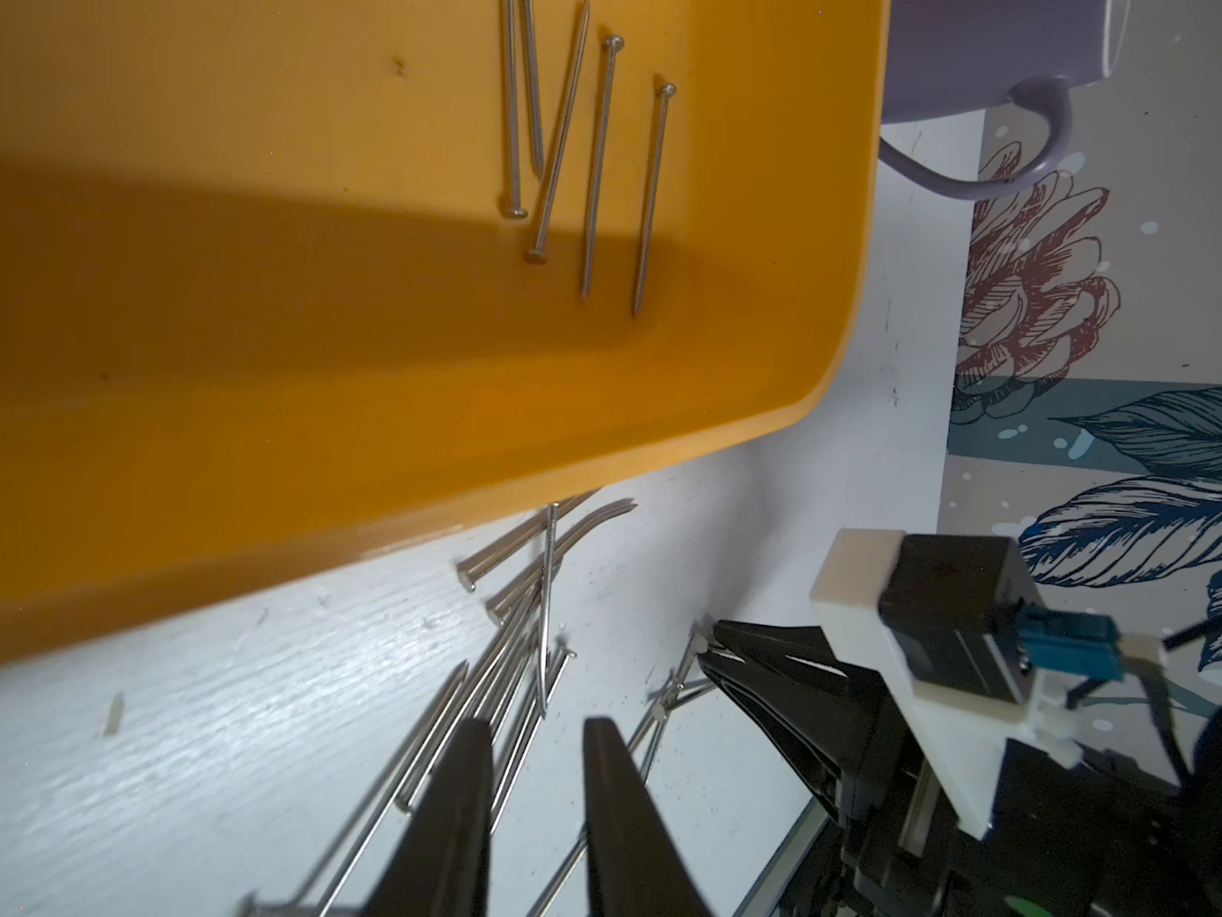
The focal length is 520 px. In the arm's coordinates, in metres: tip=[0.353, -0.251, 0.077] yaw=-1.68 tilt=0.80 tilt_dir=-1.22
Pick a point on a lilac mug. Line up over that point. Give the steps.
Lilac mug: at (972, 52)
Going straight down, the gripper lands at: (391, 620)
Offset right in the picture ≈ 0.212 m
Offset up in the picture ≈ 0.175 m
Picture right, in the arm's axes = (cos(yaw), sin(yaw)) = (cos(-1.68), sin(-1.68)) = (-0.109, -0.994)
Picture up, in the arm's axes = (-sin(yaw), cos(yaw)) = (0.994, -0.109)
Move = offset right × picture right + offset up × picture up = 0.212 × (-0.109, -0.994) + 0.175 × (0.994, -0.109) = (0.151, -0.230) m
Target = tip + move = (0.353, -0.251) + (0.151, -0.230) = (0.504, -0.481) m
Distance to move = √(0.151² + (-0.230)²) = 0.275 m
Lined up before the move (within 0.02 m)? 0.275 ≥ 0.02, so no
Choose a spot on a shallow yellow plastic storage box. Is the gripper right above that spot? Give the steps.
Shallow yellow plastic storage box: at (203, 354)
Going straight down, the gripper lands at: (391, 620)
Offset right in the picture ≈ -0.038 m
Offset up in the picture ≈ 0.066 m
Picture right, in the arm's axes = (cos(yaw), sin(yaw)) = (cos(-1.68), sin(-1.68)) = (-0.109, -0.994)
Picture up, in the arm's axes = (-sin(yaw), cos(yaw)) = (0.994, -0.109)
Move = offset right × picture right + offset up × picture up = -0.038 × (-0.109, -0.994) + 0.066 × (0.994, -0.109) = (0.070, 0.031) m
Target = tip + move = (0.353, -0.251) + (0.070, 0.031) = (0.423, -0.220) m
Distance to move = √(0.070² + 0.031²) = 0.077 m
Lined up (within 0.02 m)? 0.077 ≥ 0.02, so no
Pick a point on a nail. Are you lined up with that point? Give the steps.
Nail: at (667, 90)
Going straight down, the gripper lands at: (391, 620)
Offset right in the picture ≈ 0.103 m
Offset up in the picture ≈ 0.151 m
Picture right, in the arm's axes = (cos(yaw), sin(yaw)) = (cos(-1.68), sin(-1.68)) = (-0.109, -0.994)
Picture up, in the arm's axes = (-sin(yaw), cos(yaw)) = (0.994, -0.109)
Move = offset right × picture right + offset up × picture up = 0.103 × (-0.109, -0.994) + 0.151 × (0.994, -0.109) = (0.139, -0.119) m
Target = tip + move = (0.353, -0.251) + (0.139, -0.119) = (0.492, -0.370) m
Distance to move = √(0.139² + (-0.119)²) = 0.183 m
Lined up (within 0.02 m)? 0.183 ≥ 0.02, so no
